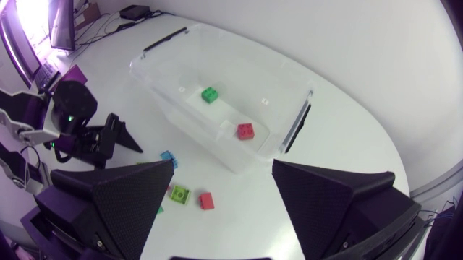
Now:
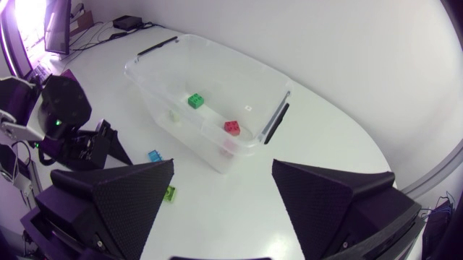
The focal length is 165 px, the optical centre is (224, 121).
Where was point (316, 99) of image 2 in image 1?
[334, 91]
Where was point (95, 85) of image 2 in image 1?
[103, 80]
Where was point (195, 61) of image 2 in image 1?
[208, 53]
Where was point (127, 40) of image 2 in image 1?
[135, 30]
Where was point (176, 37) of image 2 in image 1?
[186, 28]
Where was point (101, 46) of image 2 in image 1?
[108, 38]
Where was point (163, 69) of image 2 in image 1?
[173, 63]
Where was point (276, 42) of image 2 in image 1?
[293, 30]
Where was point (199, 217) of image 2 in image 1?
[212, 219]
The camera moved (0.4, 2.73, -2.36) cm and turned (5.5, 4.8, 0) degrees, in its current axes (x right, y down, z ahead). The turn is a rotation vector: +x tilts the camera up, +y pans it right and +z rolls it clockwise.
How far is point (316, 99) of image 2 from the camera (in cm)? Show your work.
In image 1: (334, 91)
Lens distortion: too large to triangulate
Depth ≈ 55.5 cm
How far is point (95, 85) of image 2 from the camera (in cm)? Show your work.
In image 1: (103, 80)
Lens distortion: too large to triangulate
Depth ≈ 45.7 cm
